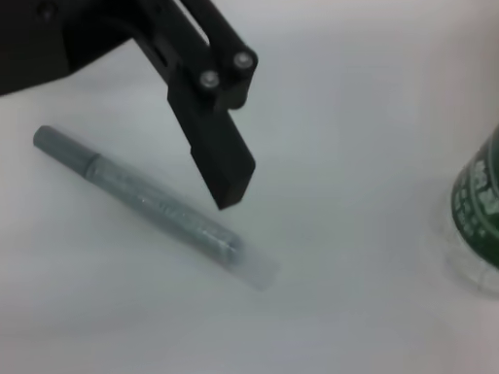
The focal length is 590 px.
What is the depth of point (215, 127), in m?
0.137
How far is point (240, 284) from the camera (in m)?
0.257
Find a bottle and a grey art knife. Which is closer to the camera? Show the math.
Bottle: at (493, 216), depth ≈ 21.3 cm
Grey art knife: at (149, 205), depth ≈ 26.3 cm
Depths: 21.3 < 26.3
Closer: bottle
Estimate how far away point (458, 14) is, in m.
0.324
